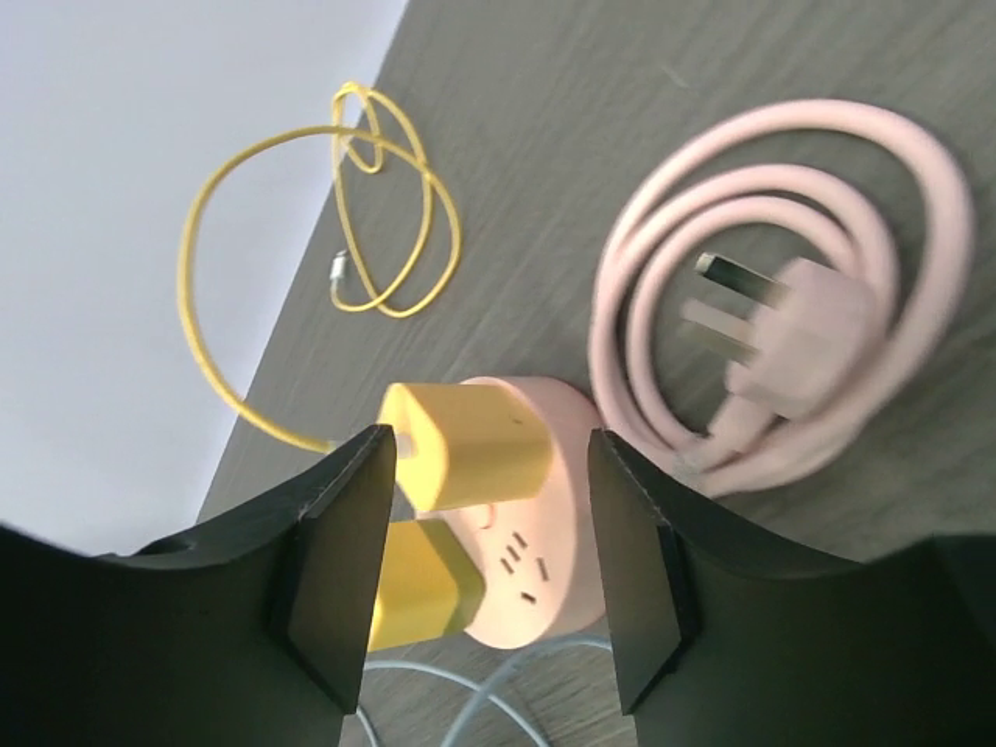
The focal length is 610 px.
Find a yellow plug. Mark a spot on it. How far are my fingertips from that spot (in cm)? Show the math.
Where the fingertips would meet: pixel (488, 446), depth ≈ 14.9 cm
Yellow plug: pixel (475, 447), depth ≈ 18.2 cm
Forward = object depth - fingertip depth = 18.2 - 14.9 = 3.3 cm
Right of the fingertips ≈ -0.5 cm
Down from the fingertips ≈ 0.4 cm
Total distance = √(forward² + right² + down²) = √(3.3² + (-0.5)² + 0.4²) = 3.4 cm
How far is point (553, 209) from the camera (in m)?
0.24
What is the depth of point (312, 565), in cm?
8.3
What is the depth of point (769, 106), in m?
0.17
